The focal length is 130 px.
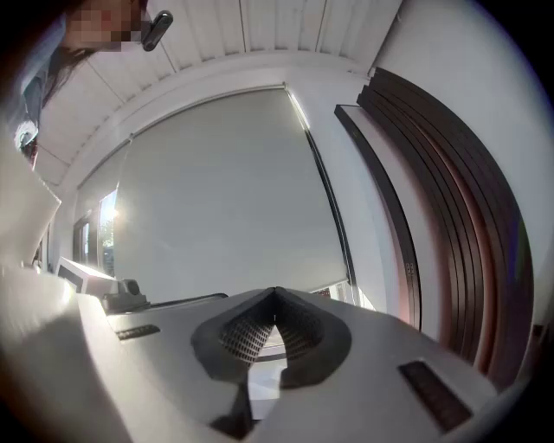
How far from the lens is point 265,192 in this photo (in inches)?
31.45

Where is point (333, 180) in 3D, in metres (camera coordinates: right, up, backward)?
(0.359, 0.261, -0.773)

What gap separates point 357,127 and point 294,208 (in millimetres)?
563

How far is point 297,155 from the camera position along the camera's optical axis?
2.819 ft

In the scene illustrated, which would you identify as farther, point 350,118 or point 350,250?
point 350,250

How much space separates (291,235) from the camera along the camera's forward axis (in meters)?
0.761

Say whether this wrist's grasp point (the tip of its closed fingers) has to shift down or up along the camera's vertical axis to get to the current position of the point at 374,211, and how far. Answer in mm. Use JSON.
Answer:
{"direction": "up", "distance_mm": 97}

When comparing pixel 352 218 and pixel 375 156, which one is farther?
pixel 352 218

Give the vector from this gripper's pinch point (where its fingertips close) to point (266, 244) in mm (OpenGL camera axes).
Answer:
(-56, -80, -639)

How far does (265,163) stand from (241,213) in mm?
376

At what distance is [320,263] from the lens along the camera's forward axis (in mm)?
741

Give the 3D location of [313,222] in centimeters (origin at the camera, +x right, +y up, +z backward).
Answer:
(22.3, -0.8, -78.1)

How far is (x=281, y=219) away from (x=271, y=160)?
1.358 feet

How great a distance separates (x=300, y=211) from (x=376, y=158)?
48.7 cm

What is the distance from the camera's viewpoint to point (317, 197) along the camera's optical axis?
0.812m

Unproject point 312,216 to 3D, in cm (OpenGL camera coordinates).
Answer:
(22.0, 2.9, -78.7)

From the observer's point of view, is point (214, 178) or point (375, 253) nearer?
point (375, 253)

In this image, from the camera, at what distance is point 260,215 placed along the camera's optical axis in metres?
0.773

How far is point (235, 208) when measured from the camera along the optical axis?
2.539 ft

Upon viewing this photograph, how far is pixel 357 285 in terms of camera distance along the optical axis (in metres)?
0.676

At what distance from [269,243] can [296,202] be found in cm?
30.1

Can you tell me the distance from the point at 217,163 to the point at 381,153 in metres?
0.957

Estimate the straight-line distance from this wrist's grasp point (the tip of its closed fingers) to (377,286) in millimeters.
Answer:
685

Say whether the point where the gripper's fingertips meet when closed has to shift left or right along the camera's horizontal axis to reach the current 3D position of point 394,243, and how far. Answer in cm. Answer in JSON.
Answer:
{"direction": "right", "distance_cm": 50.7}

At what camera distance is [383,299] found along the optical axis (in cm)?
45.8
